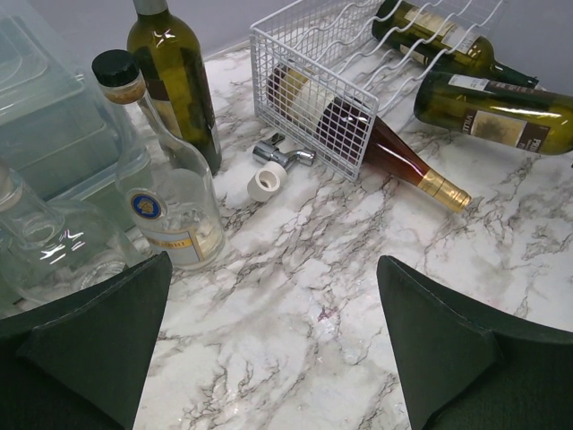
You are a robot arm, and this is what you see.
Operator: Compared with panning left, does panning the camera right carry more or less chance of the gold cap @ x=434, y=184 blocking the middle of the view?
(A) more
(B) less
Robot: A
Operator: Would telling the robot to swing its gripper rightward in the camera frame send it toward it or away from it, with respect to the gold cap @ x=434, y=184?
(A) away from it
(B) toward it
Robot: B
Operator: After a quarter turn clockwise of the image, which of the gold cap @ x=434, y=184 or the olive-green wine bottle @ x=162, y=44 lies closer to the right edge?
(A) the olive-green wine bottle
(B) the gold cap
Robot: A
Operator: If the camera faces along -z, as in OpenGL, which would have the larger z coordinate, the olive-green wine bottle @ x=162, y=44 or the black cap @ x=114, y=67?
(A) the olive-green wine bottle
(B) the black cap
Robot: B
Operator: Considering only the black cap @ x=114, y=67 and the gold cap @ x=434, y=184, is the black cap @ x=114, y=67 in the background or the foreground?
(A) the background
(B) the foreground
Robot: B
